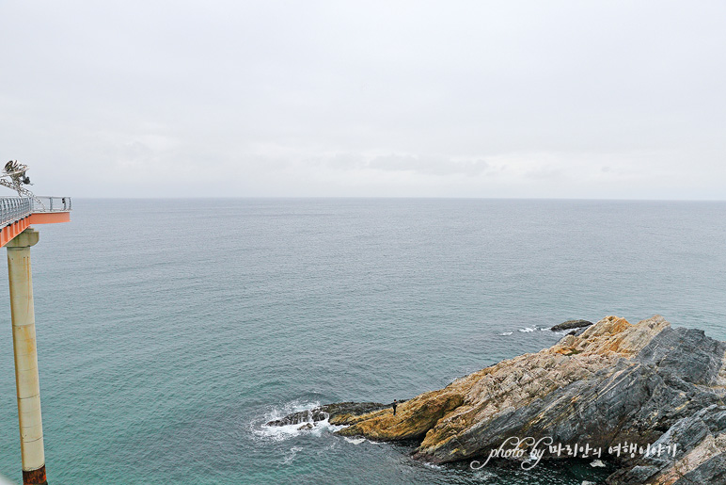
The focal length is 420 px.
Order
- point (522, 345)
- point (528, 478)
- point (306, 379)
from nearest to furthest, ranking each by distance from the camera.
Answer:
point (528, 478) → point (306, 379) → point (522, 345)

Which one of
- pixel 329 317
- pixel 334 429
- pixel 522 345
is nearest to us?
pixel 334 429

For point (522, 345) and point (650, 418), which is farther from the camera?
point (522, 345)

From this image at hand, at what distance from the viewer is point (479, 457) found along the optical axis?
37.4m

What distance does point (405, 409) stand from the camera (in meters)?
42.4

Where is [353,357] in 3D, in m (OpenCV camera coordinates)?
(-1.39, 16.17, 58.81)

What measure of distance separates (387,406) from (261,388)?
51.3 feet

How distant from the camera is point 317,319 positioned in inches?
2891

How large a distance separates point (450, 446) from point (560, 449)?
9558 millimetres

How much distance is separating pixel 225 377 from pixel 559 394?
3810cm

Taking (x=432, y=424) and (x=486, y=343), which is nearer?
(x=432, y=424)

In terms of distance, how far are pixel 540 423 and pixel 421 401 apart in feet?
36.0

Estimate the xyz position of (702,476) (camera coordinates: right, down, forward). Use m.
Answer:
(23.47, 16.16, 28.81)

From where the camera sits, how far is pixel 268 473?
3644 cm

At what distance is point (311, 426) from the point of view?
141ft

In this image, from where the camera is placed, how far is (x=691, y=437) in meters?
31.6

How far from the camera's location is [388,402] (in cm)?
4741

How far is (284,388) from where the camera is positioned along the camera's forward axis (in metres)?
50.5

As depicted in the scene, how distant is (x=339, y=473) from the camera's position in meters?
36.2

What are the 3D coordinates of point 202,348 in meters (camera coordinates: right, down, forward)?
(-22.90, 15.18, 59.62)

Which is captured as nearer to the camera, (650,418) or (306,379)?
(650,418)

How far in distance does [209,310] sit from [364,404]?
41.1 meters

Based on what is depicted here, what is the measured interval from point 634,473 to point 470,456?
12.5 meters
